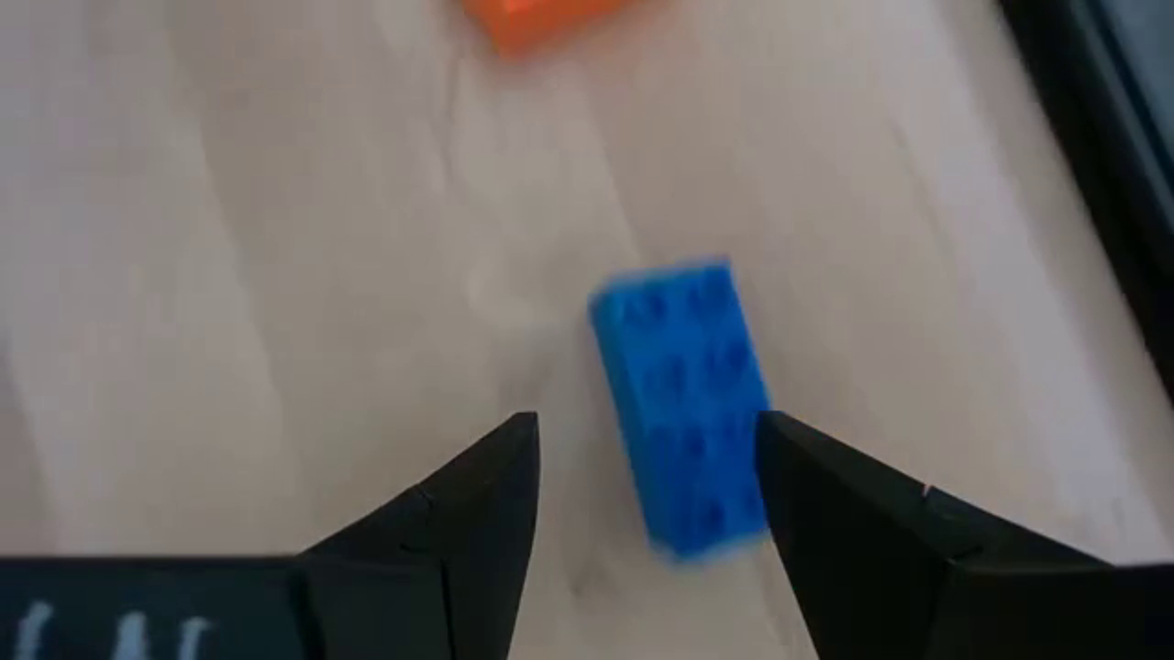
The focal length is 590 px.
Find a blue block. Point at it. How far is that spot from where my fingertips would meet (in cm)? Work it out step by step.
Where the fingertips would meet: pixel (648, 433), depth ≈ 10.9 cm
Blue block: pixel (683, 404), depth ≈ 13.1 cm
Forward = object depth − fingertip depth = 13.1 − 10.9 = 2.2 cm
Right of the fingertips ≈ 1.0 cm
Down from the fingertips ≈ -0.3 cm
Total distance = √(forward² + right² + down²) = √(2.2² + 1.0² + (-0.3)²) = 2.4 cm
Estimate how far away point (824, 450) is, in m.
0.085
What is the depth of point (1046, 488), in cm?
17.2
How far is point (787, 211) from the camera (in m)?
0.168
